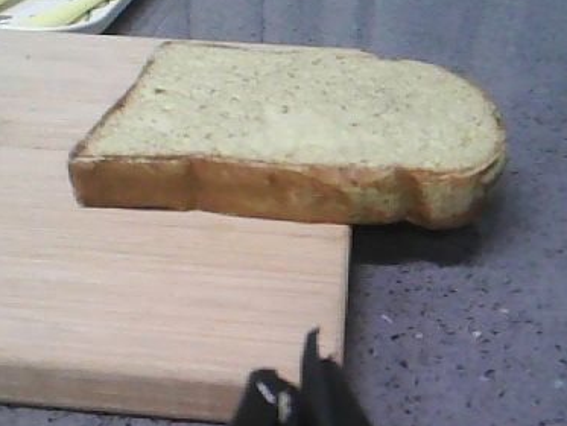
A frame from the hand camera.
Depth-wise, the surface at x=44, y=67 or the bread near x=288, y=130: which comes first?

The bread near x=288, y=130.

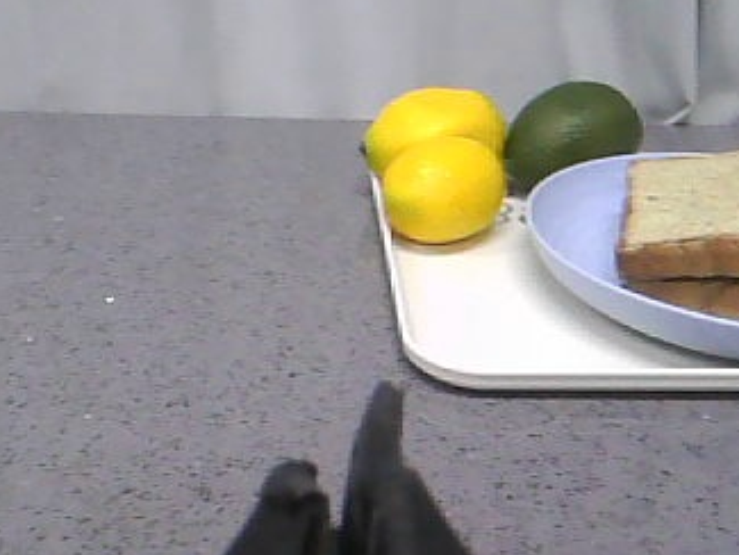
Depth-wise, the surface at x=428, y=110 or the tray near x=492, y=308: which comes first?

The tray near x=492, y=308.

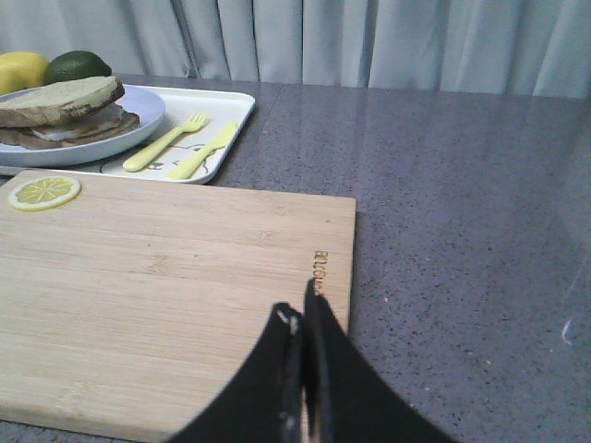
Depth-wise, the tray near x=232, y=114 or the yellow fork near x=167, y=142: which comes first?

The yellow fork.

